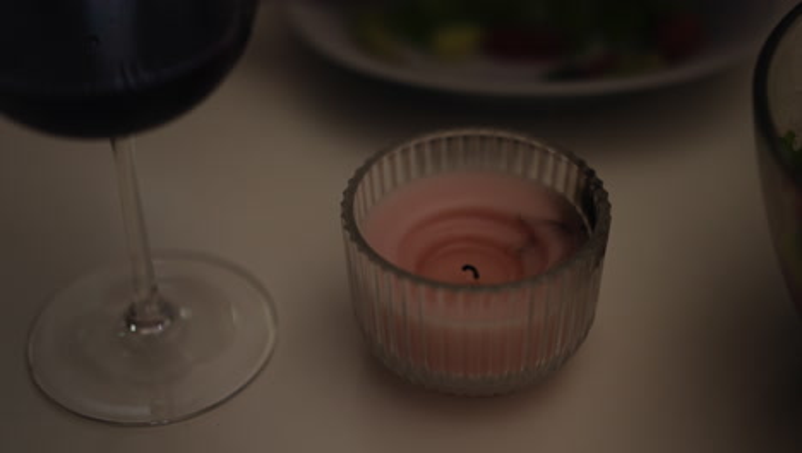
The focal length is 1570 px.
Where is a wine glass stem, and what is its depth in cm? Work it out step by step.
Position in the image: (139, 247)
Endpoints: (120, 138), (151, 333)
Size in the image = √((151 − 120)² + (333 − 138)²) = 197 px
Physical size ≈ 6.1 cm
Distance from the camera = focal length × physical size ÷ size in the image = 1570 × 6.1 ÷ 197 = 48.6 cm
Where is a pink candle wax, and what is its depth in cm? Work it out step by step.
Position in the image: (470, 258)
Endpoints: (448, 374), (492, 174)
Size in the image = √((492 − 448)² + (374 − 174)²) = 205 px
Physical size ≈ 5.9 cm
Distance from the camera = focal length × physical size ÷ size in the image = 1570 × 5.9 ÷ 205 = 45.2 cm
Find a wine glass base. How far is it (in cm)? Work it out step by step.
Position in the image: (153, 361)
Endpoints: (29, 366), (275, 320)
Size in the image = √((275 − 29)² + (366 − 320)²) = 250 px
Physical size ≈ 7.6 cm
Distance from the camera = focal length × physical size ÷ size in the image = 1570 × 7.6 ÷ 250 = 47.7 cm
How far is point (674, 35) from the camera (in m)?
0.579
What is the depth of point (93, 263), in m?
0.510
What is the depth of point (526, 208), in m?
0.467
